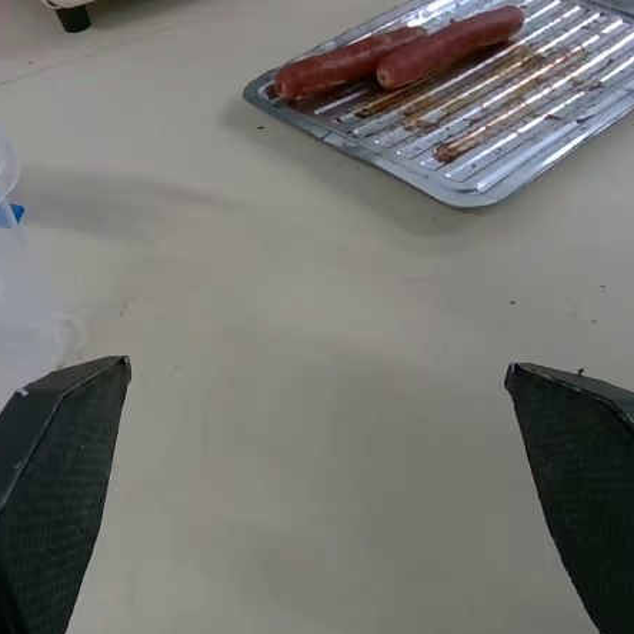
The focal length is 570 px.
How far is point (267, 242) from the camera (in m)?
0.21
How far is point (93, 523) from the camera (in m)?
0.08
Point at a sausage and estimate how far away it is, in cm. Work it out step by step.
Position in the image: (440, 50)
Endpoints: (442, 28), (457, 62)
Size in pixels = sqrt((457 - 442)**2 + (62 - 28)**2) = 37 px
Actual size ~ 1.8 cm
Distance = focal length * actual size / size in pixels = 570 * 1.8 / 37 = 27.7 cm
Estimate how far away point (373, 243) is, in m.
0.21
